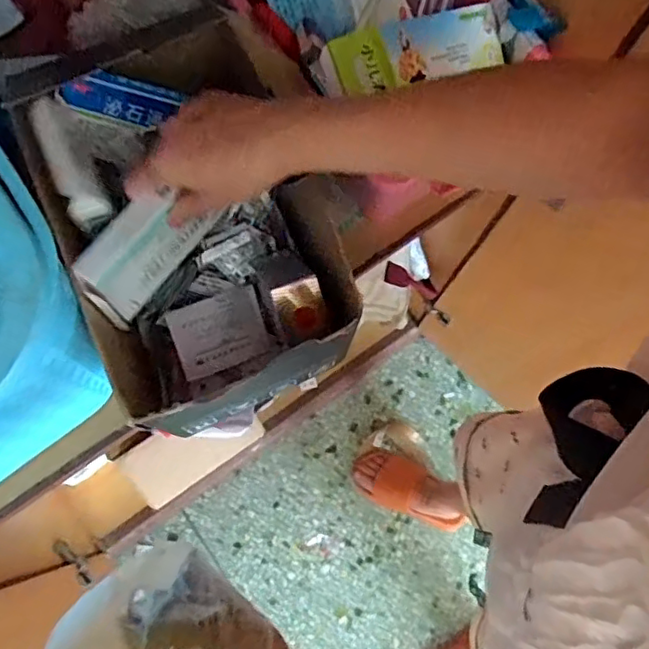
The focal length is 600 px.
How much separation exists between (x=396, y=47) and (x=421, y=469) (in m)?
0.963

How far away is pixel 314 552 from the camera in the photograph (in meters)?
1.206

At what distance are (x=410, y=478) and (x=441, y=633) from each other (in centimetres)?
30.7

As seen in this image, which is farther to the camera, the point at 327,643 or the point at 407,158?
the point at 327,643

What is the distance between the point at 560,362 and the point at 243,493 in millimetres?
701

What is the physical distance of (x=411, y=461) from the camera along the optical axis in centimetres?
125.2

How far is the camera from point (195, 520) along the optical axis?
122.0 centimetres

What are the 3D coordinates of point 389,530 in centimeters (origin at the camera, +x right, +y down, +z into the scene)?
(13.4, 42.5, 122.6)

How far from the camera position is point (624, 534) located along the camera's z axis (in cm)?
26.8

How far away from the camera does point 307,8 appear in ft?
1.637

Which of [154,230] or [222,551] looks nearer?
[154,230]

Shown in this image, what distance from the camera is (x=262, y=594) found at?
1.174m

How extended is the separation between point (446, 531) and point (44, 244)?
1062mm

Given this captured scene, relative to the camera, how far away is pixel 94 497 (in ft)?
3.727

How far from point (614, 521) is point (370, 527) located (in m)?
1.011

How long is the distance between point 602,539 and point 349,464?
100.3 centimetres

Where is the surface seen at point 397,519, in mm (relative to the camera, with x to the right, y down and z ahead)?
(151, 403, 1230)

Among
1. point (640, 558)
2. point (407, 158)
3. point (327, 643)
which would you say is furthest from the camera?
point (327, 643)

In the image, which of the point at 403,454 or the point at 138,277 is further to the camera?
the point at 403,454

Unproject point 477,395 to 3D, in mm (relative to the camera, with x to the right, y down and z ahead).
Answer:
(332, 155, 1304)

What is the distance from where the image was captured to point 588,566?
0.276 metres

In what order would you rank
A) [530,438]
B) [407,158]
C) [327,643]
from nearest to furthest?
[407,158]
[530,438]
[327,643]

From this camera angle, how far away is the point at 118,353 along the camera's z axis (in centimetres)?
43.4
